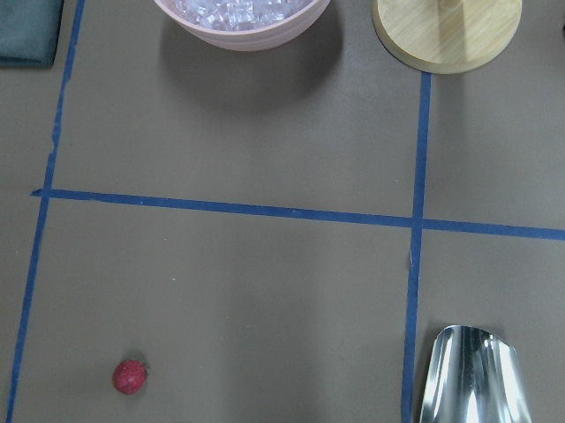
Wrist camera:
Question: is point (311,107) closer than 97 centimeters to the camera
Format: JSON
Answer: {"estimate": true}

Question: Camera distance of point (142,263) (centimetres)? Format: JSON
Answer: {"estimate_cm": 42.8}

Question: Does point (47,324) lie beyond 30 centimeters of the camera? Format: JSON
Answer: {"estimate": true}

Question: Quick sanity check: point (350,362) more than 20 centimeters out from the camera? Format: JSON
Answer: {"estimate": true}

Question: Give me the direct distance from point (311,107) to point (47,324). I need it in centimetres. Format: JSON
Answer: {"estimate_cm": 36.1}

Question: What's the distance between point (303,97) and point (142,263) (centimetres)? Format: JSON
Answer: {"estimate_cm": 24.4}

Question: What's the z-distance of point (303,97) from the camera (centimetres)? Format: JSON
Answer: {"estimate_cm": 43.3}

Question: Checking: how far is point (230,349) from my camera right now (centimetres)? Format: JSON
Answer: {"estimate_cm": 40.6}

